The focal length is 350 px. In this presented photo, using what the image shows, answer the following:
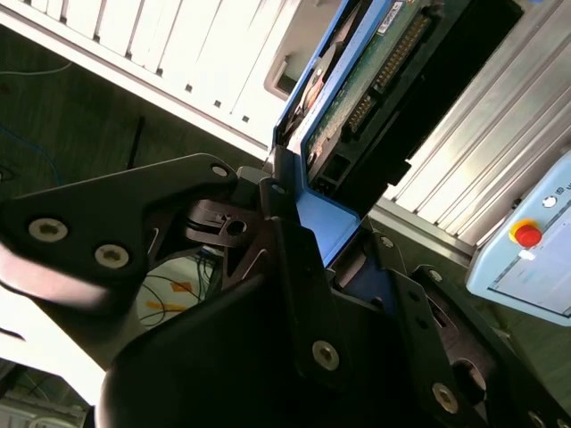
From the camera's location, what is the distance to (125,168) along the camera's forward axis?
1406mm

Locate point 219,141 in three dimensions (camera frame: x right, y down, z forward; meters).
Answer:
(-0.241, -0.264, 1.321)

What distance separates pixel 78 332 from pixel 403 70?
0.350 ft

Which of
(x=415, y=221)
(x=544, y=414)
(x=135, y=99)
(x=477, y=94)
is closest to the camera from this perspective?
(x=544, y=414)

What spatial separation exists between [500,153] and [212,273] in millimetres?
1175

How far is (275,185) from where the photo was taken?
12.0 cm

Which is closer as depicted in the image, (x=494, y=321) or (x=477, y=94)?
(x=477, y=94)

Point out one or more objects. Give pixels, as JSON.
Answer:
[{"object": "disk", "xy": [357, 80]}]

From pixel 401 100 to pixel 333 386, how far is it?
0.277 feet

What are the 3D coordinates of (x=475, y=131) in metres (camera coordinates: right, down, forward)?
(0.245, -0.103, 0.451)

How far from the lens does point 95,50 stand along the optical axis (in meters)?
0.425

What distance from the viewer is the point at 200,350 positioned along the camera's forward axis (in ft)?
0.204

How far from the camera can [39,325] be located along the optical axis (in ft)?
0.223

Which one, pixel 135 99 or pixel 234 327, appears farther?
pixel 135 99

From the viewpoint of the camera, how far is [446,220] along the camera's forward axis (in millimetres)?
522

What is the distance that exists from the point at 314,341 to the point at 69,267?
48 mm

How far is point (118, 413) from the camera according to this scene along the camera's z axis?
0.162ft

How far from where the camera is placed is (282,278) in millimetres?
80
